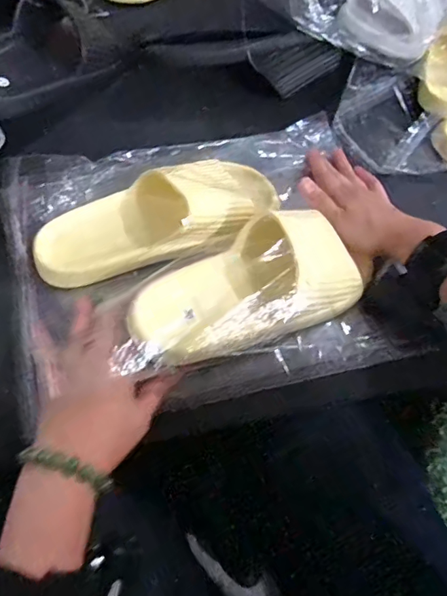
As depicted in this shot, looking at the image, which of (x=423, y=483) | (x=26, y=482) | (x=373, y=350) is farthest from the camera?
(x=423, y=483)

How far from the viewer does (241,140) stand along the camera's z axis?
0.551 meters

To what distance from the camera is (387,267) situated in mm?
444

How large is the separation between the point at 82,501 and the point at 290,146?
42.8 cm

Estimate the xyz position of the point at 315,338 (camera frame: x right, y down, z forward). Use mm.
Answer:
(86, 38, 444)

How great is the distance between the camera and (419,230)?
43.2cm

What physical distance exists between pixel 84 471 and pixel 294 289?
21.7cm

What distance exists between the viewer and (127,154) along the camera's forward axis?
0.531m

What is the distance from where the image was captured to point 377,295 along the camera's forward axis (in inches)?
17.79

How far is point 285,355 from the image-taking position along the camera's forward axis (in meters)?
0.439

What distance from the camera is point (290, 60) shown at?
1.816ft

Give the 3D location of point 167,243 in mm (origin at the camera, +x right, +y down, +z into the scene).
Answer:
(-55, -53, 458)

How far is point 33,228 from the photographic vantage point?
486mm

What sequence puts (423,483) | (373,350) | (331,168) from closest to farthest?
(373,350) < (331,168) < (423,483)

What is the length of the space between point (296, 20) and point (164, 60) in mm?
157

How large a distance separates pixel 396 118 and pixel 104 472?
1.702ft

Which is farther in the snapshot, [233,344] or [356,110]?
[356,110]

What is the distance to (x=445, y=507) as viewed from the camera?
1.983ft

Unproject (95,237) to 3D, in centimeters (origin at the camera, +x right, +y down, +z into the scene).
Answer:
(-12.8, -6.1, 46.9)

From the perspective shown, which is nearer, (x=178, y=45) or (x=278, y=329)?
(x=278, y=329)

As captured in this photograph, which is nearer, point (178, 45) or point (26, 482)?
point (26, 482)

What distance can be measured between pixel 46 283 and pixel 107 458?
0.651 ft

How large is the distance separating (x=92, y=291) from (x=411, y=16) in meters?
0.451
